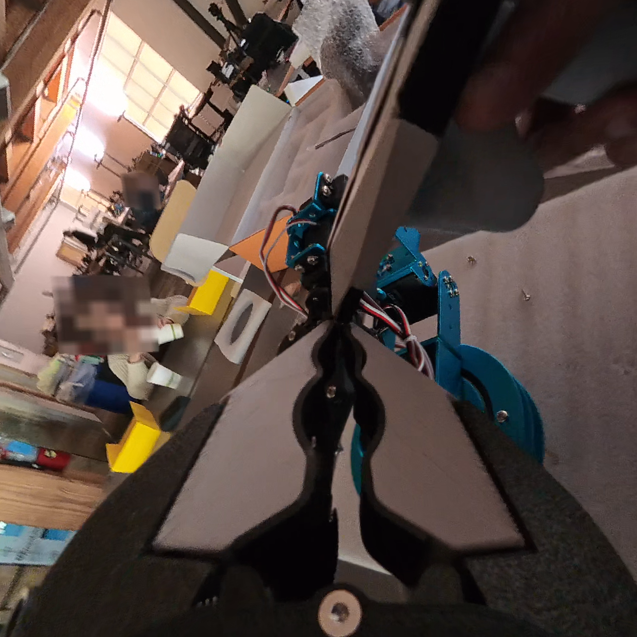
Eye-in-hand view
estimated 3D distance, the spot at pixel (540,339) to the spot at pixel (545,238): 9.4 centimetres
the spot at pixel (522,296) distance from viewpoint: 30.5 centimetres
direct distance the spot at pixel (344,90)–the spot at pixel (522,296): 51.3 centimetres
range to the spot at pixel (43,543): 345.6 centimetres
